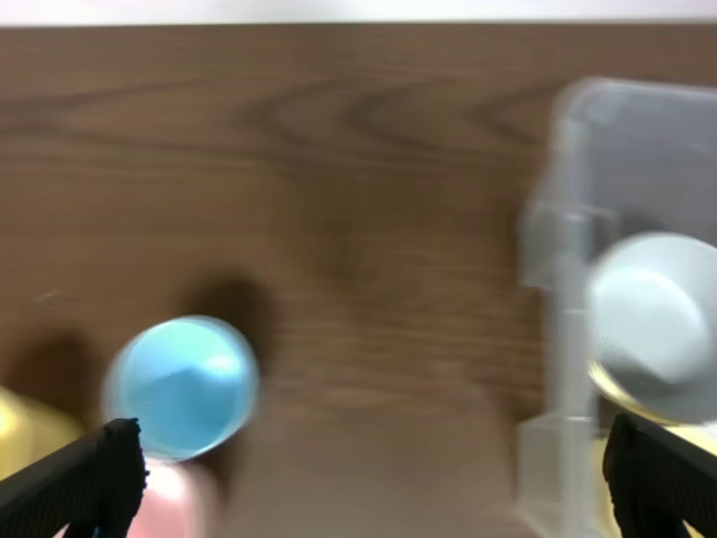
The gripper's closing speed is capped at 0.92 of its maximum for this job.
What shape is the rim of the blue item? Its rim is round, like a circle.
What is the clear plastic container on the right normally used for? It is normally used for holding or storing things.
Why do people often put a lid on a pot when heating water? A lid traps heat and steam, so the water boils sooner.
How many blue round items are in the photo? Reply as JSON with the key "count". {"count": 1}
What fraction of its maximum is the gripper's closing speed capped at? 0.92 of its maximum
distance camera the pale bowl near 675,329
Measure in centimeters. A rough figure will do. 34
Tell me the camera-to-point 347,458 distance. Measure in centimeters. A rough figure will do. 34
